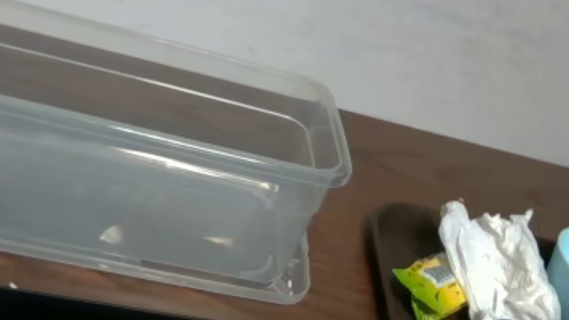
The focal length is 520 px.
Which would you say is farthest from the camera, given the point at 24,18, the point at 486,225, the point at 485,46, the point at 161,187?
the point at 485,46

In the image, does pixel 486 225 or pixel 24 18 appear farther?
pixel 486 225

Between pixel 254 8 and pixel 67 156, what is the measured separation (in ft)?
1.17

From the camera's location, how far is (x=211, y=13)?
57.1 cm

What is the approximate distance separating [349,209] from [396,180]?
9.4 cm

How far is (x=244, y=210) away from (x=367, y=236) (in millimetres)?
161

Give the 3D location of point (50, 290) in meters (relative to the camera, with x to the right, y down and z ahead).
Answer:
(-0.133, 0.074, 0.284)

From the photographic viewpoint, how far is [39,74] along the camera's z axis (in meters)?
0.37

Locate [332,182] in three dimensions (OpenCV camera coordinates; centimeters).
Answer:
(2.6, 1.2, 28.6)

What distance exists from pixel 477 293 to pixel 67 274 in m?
0.27

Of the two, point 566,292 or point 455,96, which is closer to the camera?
point 566,292

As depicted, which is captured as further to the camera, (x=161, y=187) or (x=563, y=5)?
(x=563, y=5)

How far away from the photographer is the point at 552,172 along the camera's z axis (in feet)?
2.17

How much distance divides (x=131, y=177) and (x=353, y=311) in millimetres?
172

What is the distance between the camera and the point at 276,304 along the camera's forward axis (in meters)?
0.33

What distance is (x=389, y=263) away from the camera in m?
0.39

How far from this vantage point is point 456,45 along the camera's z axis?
607 millimetres

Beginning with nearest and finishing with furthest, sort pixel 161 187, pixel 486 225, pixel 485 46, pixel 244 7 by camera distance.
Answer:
pixel 161 187 < pixel 486 225 < pixel 244 7 < pixel 485 46

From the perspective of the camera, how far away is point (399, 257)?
407 mm

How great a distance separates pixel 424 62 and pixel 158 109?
0.35m

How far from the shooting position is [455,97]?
640 millimetres

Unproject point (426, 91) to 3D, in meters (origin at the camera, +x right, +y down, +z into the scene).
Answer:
(0.169, -0.082, 0.634)

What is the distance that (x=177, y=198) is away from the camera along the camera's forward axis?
28.9 cm
